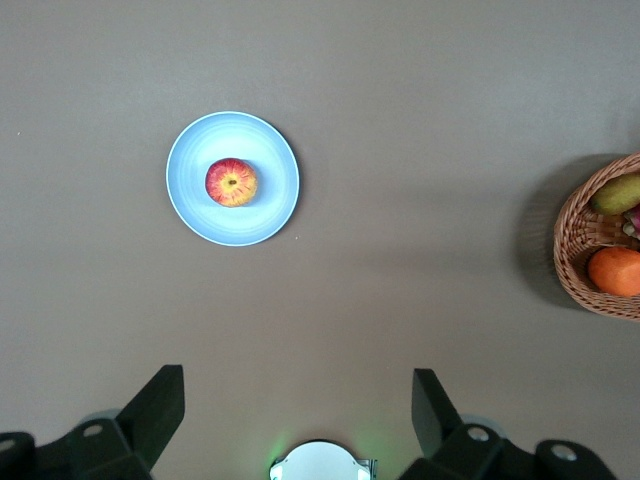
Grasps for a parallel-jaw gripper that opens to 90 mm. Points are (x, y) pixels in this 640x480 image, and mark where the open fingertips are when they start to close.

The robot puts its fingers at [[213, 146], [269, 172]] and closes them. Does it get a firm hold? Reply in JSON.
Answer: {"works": false, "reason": "slips"}

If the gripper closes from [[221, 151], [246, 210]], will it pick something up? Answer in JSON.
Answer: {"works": true}

